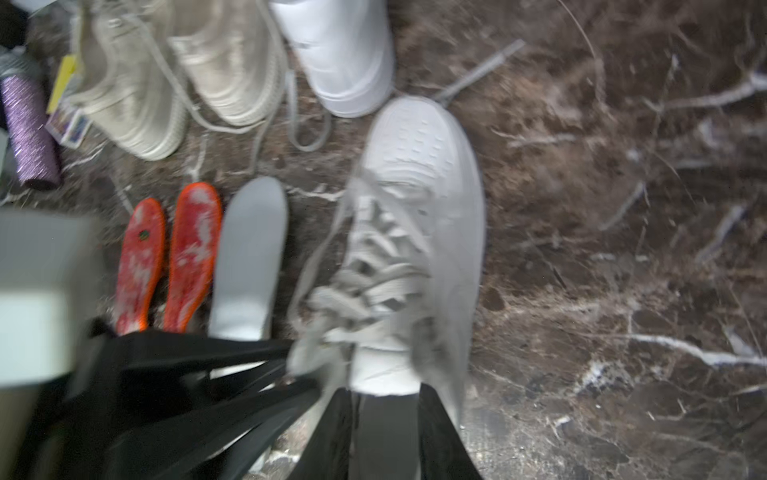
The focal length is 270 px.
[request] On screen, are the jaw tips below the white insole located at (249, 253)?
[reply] Yes.
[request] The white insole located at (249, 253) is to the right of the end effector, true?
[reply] No.
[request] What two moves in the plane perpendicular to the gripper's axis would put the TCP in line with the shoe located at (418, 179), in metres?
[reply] 0.026 m to the right, 0.043 m up.
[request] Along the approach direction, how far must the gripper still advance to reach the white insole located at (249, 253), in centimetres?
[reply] 17.8 cm.
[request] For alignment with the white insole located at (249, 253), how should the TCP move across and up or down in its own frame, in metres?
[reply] 0.134 m to the left, 0.040 m down.
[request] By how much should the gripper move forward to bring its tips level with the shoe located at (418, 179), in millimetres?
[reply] 123 mm.
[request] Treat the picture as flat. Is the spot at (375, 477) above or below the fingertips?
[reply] Below.
